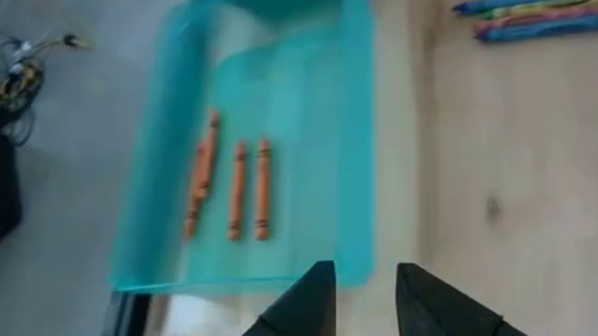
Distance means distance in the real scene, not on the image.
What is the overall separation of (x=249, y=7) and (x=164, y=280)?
24.3 centimetres

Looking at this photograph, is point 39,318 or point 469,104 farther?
point 39,318

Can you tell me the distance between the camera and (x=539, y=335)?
23.0cm

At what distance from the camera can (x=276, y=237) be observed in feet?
1.126

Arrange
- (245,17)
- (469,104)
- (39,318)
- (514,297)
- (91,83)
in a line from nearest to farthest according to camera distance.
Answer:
(514,297) < (469,104) < (245,17) < (39,318) < (91,83)

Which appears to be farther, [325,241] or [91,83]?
[91,83]

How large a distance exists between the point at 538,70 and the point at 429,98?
0.238 ft

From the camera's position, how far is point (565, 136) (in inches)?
10.46

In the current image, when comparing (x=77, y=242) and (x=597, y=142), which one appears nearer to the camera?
(x=597, y=142)

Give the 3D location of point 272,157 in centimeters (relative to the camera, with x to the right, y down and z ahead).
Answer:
(-2.1, -0.8, 37.7)

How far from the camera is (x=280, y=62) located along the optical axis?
41.8cm

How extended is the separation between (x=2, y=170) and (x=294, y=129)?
236.8cm

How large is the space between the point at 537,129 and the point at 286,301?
0.824 ft

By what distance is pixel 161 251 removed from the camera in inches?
14.75

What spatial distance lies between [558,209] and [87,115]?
2.310 meters

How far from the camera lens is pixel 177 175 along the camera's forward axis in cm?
40.7

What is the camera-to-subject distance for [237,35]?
44.2cm

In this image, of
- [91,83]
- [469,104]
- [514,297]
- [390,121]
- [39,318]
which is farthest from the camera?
[91,83]

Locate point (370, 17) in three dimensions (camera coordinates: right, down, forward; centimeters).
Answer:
(5.8, -12.1, 37.4)

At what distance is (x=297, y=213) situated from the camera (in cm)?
34.2

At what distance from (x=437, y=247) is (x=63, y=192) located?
2.135 metres

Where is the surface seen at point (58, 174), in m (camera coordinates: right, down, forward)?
(-1.111, 0.033, 2.160)

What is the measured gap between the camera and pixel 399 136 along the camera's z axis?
1.065ft
